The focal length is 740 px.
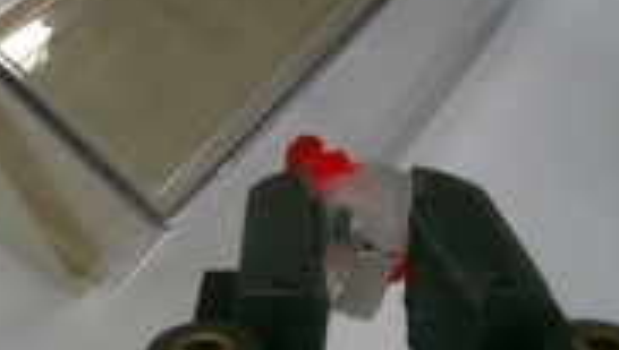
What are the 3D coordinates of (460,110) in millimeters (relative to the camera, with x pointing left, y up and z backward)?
(-65, 28, -324)

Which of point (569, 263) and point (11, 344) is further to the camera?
point (569, 263)

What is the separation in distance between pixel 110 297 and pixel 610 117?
0.730 feet

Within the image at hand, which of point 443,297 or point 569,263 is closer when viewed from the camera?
point 443,297

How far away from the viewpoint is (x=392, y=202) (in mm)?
95

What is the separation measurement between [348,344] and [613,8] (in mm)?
226

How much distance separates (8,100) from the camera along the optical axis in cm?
20.5

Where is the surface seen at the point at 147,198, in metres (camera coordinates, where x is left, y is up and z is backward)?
(0.041, -0.006, -0.187)

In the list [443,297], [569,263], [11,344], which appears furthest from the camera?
[569,263]

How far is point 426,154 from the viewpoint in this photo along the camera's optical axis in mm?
308

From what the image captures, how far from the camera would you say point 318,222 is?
9.3cm

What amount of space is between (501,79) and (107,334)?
7.99 inches

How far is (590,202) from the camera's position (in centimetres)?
29.7

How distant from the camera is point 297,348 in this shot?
7.7 cm

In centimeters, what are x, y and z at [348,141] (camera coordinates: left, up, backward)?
(-1.6, 1.4, -31.1)

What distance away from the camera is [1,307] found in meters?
0.256

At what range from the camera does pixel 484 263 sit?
81 millimetres

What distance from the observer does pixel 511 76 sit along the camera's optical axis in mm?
338

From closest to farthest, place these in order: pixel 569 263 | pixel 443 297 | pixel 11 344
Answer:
pixel 443 297
pixel 11 344
pixel 569 263

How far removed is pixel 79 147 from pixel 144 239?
0.093 m

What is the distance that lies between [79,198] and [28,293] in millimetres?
46

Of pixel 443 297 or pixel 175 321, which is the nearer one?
pixel 443 297
